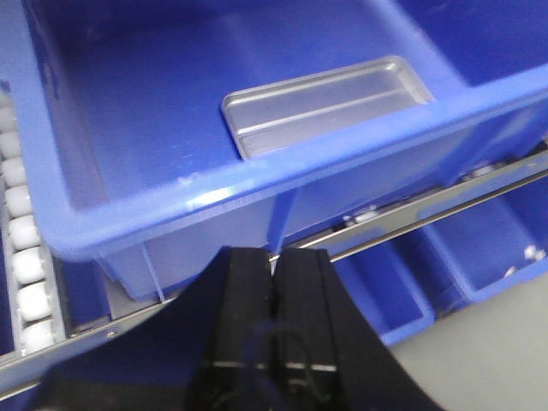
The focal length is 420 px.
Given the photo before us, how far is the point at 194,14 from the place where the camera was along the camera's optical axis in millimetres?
506

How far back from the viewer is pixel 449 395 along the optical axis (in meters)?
1.03

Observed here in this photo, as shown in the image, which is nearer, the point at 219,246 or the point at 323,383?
the point at 323,383

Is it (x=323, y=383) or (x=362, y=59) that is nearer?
(x=323, y=383)

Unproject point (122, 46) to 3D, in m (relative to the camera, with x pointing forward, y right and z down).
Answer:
(0.473, -0.158, -0.156)

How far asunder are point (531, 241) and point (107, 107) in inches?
40.38

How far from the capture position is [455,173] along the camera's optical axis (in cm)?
41.9

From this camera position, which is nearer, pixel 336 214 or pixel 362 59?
pixel 336 214

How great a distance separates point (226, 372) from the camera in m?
0.08

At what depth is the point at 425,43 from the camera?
0.55 meters

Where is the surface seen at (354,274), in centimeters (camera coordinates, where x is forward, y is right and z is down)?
(94.9, 20.1, 19.7)

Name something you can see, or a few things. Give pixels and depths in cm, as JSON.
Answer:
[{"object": "silver tray", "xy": [330, 108], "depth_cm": 47.9}, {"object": "blue box", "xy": [257, 184], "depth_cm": 22.9}]

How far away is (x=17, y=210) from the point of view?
418 millimetres

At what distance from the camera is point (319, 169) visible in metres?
0.24

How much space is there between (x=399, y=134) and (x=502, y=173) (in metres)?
0.29

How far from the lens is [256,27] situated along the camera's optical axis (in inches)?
20.84

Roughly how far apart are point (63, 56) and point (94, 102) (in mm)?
68

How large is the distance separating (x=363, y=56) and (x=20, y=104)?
0.41 m
